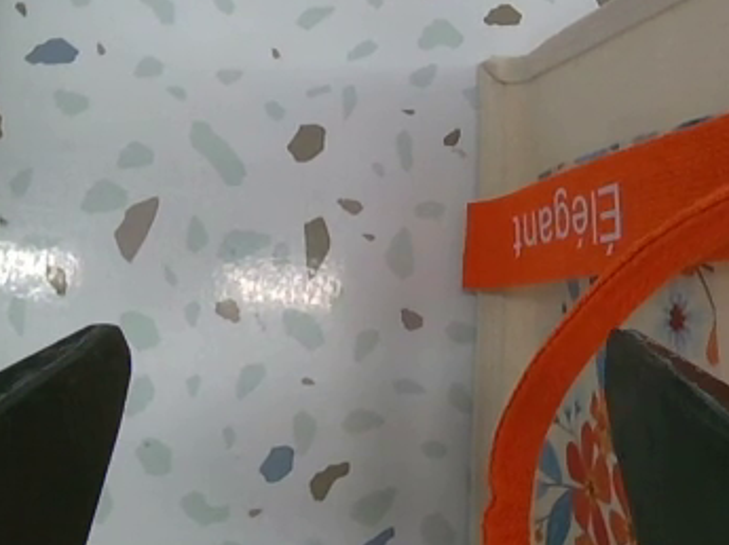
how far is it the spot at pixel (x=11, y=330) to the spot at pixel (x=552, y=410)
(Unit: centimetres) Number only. 21.0
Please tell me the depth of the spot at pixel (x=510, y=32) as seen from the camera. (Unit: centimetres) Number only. 38.7
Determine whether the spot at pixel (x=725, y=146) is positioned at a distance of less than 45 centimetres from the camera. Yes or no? Yes.
